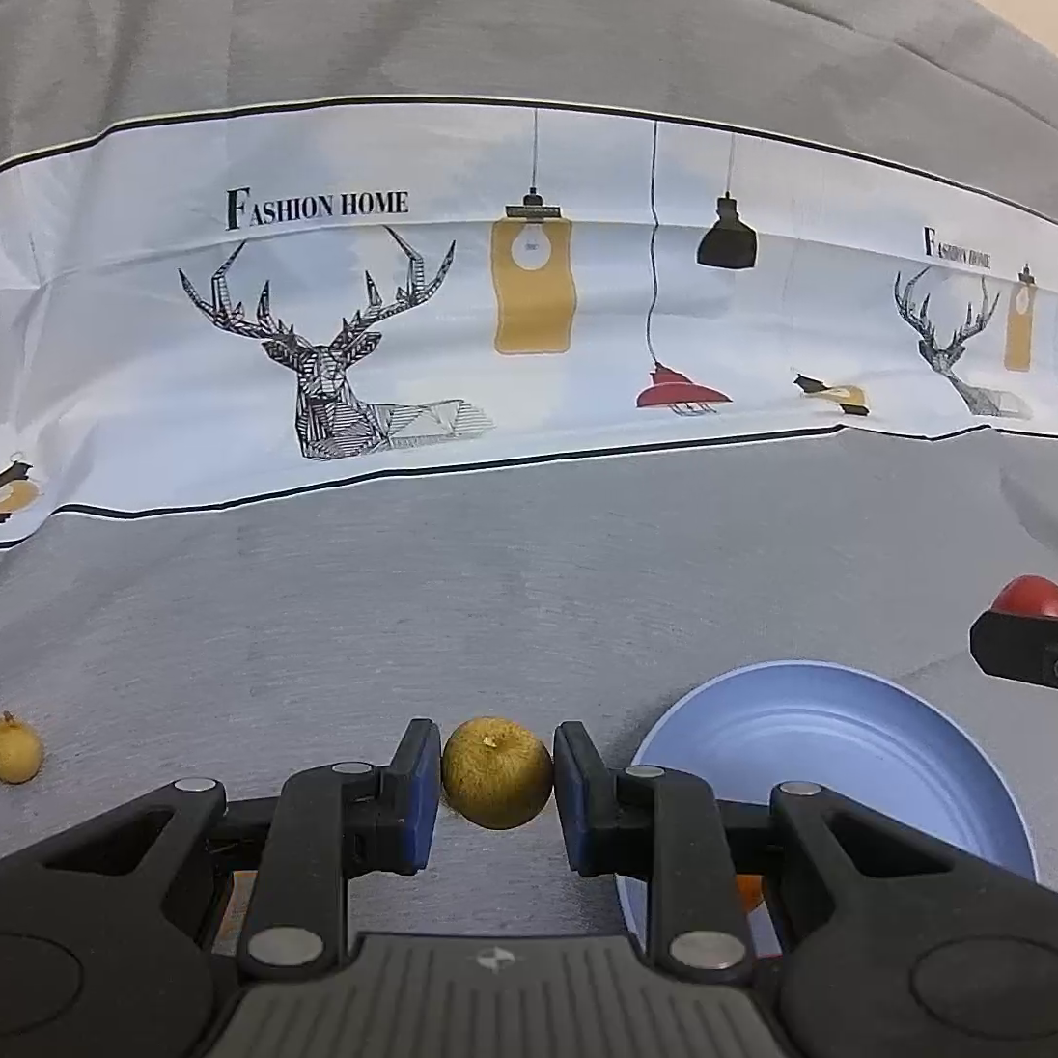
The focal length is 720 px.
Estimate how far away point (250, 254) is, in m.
0.442
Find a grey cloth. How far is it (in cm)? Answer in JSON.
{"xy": [255, 644], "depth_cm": 32.3}
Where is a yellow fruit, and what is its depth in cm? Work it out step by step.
Location: (496, 765)
Opposite edges: (496, 717), (496, 829)
Span in the image = 829 - 717 = 112 px
Real span: about 2.3 cm
Depth = focal length * real span / span in the image = 720 * 2.3 / 112 = 14.8 cm
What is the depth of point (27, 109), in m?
0.325
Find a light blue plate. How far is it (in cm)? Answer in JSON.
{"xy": [759, 727], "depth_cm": 31.2}
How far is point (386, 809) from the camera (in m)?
0.107
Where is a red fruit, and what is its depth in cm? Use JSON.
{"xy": [1027, 596], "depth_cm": 17.4}
